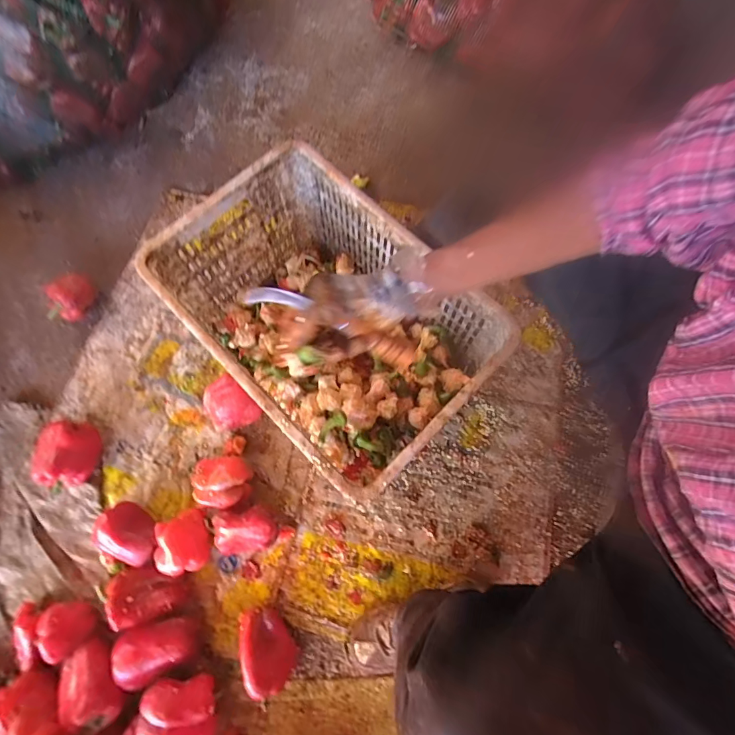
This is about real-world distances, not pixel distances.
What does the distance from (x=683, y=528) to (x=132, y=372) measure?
953 mm

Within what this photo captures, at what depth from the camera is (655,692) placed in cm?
29.5

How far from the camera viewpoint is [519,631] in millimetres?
323

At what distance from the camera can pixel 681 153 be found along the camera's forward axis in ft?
0.890

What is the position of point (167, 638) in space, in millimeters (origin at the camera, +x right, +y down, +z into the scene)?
(-329, 446, 670)

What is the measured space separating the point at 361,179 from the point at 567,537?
35.80 inches

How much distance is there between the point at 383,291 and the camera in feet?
1.227

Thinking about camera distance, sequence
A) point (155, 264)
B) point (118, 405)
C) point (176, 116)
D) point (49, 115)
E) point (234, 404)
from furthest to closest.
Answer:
1. point (176, 116)
2. point (49, 115)
3. point (118, 405)
4. point (234, 404)
5. point (155, 264)

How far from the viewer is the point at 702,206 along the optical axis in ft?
0.885

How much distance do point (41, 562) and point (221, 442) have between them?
0.386m

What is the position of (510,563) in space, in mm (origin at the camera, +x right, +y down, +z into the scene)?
(267, 368, 764)

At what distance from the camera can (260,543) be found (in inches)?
28.62

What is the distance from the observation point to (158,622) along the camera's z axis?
2.283ft

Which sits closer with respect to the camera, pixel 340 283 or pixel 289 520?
pixel 340 283

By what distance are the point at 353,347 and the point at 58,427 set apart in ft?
2.216

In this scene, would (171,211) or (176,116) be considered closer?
(171,211)

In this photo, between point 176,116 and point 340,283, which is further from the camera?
point 176,116

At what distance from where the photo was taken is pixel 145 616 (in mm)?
690

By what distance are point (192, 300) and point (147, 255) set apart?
15.6 centimetres

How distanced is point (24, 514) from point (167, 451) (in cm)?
28.5

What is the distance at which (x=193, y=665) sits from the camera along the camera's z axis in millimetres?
702

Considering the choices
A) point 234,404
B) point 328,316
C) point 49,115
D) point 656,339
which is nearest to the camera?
point 328,316

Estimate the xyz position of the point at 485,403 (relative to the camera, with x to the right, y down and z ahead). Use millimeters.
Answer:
(250, 76, 861)
